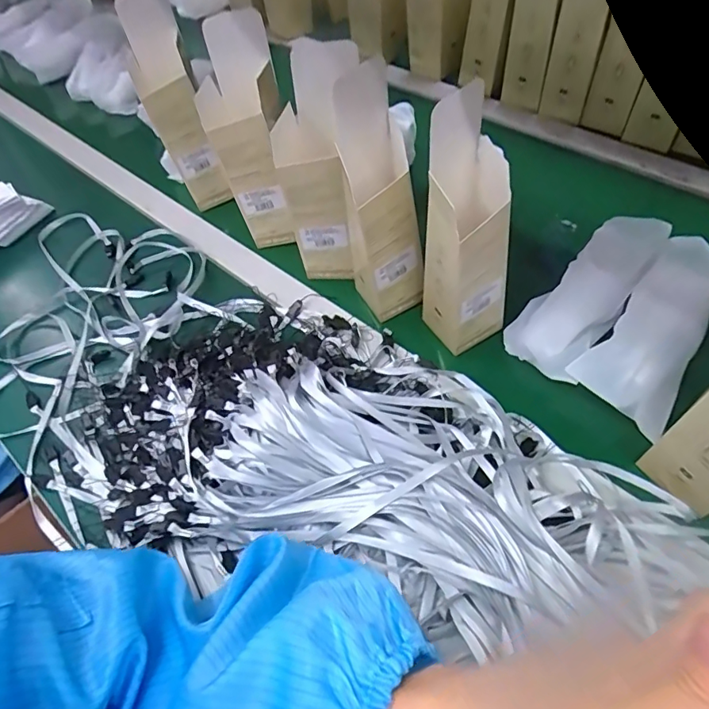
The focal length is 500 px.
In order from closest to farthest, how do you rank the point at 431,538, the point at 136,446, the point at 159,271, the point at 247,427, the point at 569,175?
the point at 431,538 → the point at 247,427 → the point at 136,446 → the point at 159,271 → the point at 569,175

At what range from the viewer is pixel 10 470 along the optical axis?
75.1 cm

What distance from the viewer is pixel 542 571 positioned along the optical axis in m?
0.353

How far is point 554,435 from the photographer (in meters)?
0.501

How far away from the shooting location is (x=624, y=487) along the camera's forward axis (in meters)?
0.416

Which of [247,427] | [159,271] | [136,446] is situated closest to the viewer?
[247,427]

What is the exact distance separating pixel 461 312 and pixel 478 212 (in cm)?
9.7

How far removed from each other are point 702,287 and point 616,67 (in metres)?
0.356

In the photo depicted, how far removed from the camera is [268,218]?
2.018ft

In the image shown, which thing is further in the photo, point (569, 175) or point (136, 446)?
point (569, 175)

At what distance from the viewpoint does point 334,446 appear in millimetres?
404

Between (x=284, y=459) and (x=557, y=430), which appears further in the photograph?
(x=557, y=430)

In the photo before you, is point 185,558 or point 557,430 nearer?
point 185,558

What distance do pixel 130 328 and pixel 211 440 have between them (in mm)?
221

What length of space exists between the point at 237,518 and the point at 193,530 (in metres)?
0.042

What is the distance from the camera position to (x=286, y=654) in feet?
0.799

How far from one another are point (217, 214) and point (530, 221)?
0.475m

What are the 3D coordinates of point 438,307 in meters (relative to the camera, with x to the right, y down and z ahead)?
(0.083, -0.047, 0.497)

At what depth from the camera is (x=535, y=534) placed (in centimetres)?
37.3

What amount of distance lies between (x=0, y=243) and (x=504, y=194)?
700 millimetres

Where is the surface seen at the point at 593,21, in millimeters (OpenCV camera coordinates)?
(313, -436, 651)

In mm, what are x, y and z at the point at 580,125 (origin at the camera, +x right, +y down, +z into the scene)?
(335, -340, 740)

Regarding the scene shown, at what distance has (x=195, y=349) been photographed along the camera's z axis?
1.706ft
